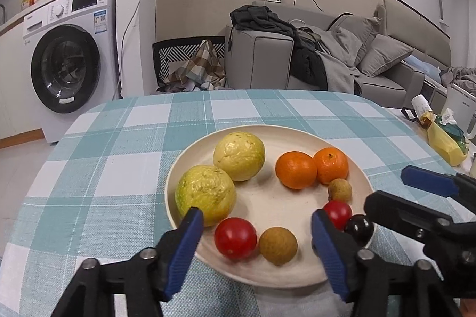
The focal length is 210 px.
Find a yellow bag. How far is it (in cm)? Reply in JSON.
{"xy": [437, 134], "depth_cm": 46.7}
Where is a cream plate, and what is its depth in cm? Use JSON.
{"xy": [265, 203], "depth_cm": 19.5}
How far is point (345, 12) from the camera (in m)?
1.381
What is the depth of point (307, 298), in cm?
12.8
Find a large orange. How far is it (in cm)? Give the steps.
Pixel: (296, 169)
Endpoints: (288, 152), (303, 188)
Size in pixels = √((303 - 288)² + (188 - 152)²) = 39 px
Actual size ≈ 3.8 cm
Depth = focal length × actual size / size in pixels = 210 × 3.8 / 39 = 20.5 cm
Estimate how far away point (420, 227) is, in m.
0.080
